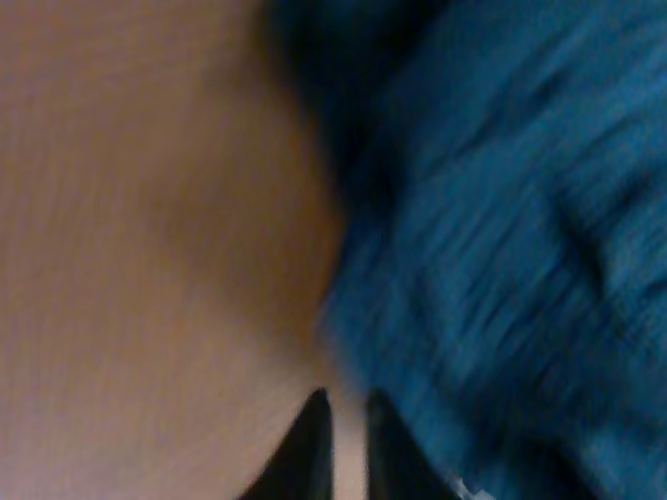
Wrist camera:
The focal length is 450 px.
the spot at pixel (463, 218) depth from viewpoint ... 20.3 cm
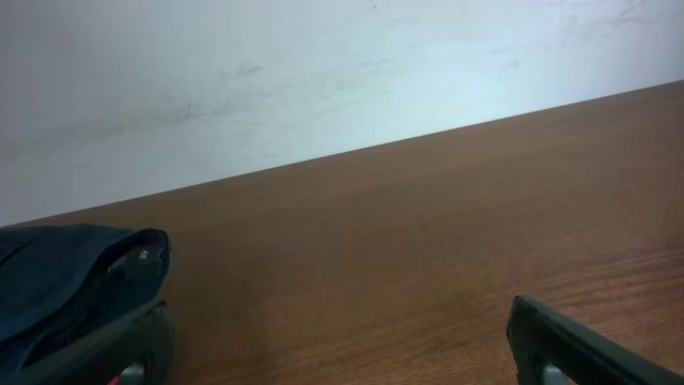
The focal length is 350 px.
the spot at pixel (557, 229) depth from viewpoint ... 36.6 cm
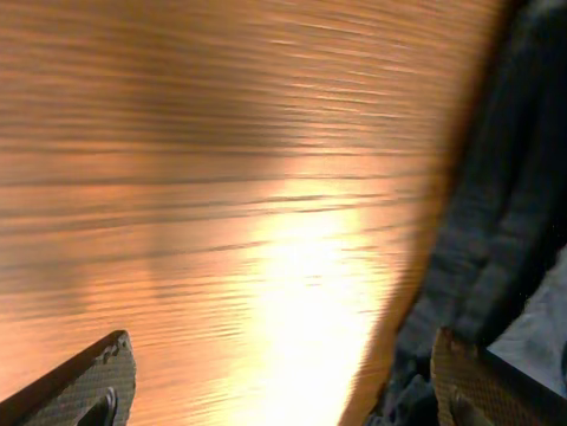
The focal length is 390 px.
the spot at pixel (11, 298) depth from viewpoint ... 9.3 cm
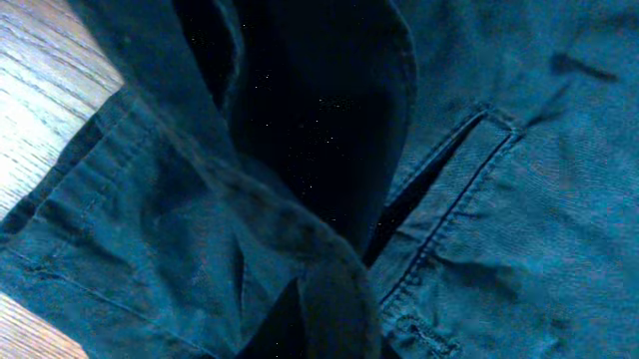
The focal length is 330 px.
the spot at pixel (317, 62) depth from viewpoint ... 12.0 cm
